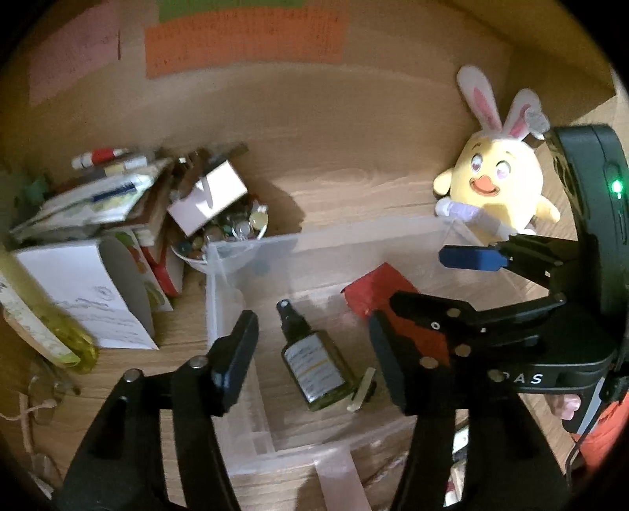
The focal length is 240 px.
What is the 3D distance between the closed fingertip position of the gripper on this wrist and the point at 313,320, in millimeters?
100

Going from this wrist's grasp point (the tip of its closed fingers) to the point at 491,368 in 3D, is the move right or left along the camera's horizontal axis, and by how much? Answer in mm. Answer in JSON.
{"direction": "right", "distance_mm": 68}

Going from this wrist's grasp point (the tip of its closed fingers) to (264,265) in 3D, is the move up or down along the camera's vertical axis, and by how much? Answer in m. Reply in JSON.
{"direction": "up", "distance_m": 0.027}

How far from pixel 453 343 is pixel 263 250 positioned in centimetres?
15.3

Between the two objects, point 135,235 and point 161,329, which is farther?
point 161,329

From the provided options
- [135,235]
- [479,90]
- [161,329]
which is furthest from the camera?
[479,90]

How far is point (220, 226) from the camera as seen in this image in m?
0.219

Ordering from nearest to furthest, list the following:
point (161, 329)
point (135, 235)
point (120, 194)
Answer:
point (120, 194), point (135, 235), point (161, 329)

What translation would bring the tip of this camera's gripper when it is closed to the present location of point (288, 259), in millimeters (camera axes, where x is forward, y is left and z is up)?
(81, 23, 31)

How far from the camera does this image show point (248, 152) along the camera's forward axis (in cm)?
24.9

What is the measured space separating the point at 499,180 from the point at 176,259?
1.311 feet

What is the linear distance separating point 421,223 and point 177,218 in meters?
0.235

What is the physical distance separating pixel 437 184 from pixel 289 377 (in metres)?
0.355

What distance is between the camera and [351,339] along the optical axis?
8.45 inches

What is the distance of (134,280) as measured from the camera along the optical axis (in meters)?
0.162

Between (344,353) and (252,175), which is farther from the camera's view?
(252,175)

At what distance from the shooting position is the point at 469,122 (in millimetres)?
291

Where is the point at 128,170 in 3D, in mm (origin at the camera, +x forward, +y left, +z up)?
(150, 157, 71)

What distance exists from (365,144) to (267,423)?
321 millimetres

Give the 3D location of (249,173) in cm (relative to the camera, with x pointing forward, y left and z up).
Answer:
(26.7, 7.7, 9.6)

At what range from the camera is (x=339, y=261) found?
9.14 inches

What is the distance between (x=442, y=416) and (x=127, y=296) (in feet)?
0.663

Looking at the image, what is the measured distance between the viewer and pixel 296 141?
25.8cm

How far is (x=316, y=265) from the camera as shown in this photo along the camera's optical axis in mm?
227

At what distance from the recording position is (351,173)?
0.311 metres

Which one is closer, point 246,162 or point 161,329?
point 161,329

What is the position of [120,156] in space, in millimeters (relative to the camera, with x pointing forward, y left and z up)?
(173, 200, 102)
